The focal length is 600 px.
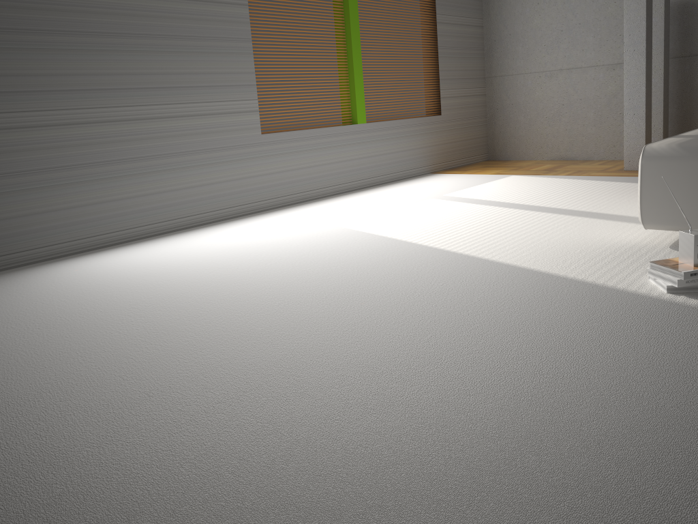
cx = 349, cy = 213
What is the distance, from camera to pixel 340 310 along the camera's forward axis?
251cm

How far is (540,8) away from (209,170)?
4.73 meters

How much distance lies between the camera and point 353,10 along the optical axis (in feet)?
19.6

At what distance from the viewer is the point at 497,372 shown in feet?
6.00

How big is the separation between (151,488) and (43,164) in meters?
3.07

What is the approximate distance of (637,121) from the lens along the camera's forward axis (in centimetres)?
589

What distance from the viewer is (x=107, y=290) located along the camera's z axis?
310cm

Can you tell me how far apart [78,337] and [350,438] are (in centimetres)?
142

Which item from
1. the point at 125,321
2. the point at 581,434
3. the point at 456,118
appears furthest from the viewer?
the point at 456,118

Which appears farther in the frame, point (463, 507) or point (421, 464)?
point (421, 464)

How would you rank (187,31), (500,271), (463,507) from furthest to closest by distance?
1. (187,31)
2. (500,271)
3. (463,507)

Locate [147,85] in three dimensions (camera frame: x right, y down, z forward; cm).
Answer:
(-147, -93, 438)

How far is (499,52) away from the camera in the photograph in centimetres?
774

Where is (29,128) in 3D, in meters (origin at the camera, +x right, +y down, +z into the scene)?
(-2.02, -0.54, 3.81)

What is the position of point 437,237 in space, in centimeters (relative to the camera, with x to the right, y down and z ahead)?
(55, 14, 373)

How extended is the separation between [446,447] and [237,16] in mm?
4271

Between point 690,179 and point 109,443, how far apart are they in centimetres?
277

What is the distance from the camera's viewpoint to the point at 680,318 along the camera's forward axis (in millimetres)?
2137

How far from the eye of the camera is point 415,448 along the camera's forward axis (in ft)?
4.78

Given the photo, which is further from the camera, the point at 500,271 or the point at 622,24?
the point at 622,24

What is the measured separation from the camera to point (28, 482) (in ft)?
4.74

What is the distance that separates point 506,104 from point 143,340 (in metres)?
6.44

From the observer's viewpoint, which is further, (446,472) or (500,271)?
(500,271)
